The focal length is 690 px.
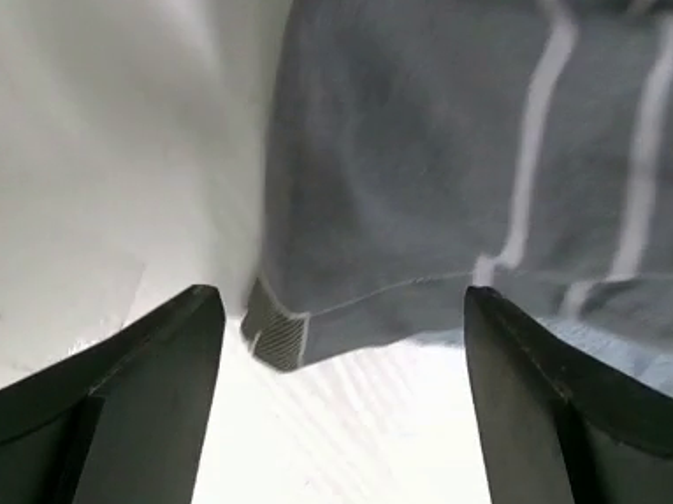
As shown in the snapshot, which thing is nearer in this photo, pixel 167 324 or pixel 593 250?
pixel 167 324

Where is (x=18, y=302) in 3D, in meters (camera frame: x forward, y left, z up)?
(0.185, 0.084, -0.013)

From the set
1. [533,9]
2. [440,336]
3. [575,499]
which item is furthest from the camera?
[440,336]

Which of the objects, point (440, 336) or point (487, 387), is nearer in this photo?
point (487, 387)

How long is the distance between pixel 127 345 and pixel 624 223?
0.119 meters

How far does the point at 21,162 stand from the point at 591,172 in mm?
140

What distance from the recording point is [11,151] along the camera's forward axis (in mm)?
170

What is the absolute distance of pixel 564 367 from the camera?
0.095 m

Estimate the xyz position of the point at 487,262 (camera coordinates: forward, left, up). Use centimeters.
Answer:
(17.4, -3.9, -0.3)

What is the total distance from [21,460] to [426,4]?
12.4 centimetres

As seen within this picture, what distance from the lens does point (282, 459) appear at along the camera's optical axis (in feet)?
0.733

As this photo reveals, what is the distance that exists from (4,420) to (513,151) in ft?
0.394

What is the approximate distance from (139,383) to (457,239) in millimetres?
93

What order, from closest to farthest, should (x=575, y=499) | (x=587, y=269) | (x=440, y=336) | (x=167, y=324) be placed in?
(x=575, y=499) → (x=167, y=324) → (x=587, y=269) → (x=440, y=336)

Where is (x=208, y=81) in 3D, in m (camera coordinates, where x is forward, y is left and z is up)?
(0.174, 0.032, 0.043)

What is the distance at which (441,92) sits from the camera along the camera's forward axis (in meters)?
0.156

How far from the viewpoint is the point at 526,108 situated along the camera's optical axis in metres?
0.156

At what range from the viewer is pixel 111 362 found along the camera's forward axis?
0.332ft

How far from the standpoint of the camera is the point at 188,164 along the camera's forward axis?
0.593 feet

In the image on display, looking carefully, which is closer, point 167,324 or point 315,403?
point 167,324

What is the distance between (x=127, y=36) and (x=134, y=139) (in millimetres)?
26

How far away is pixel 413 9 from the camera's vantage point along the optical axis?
0.152 meters

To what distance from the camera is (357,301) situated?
0.608 feet
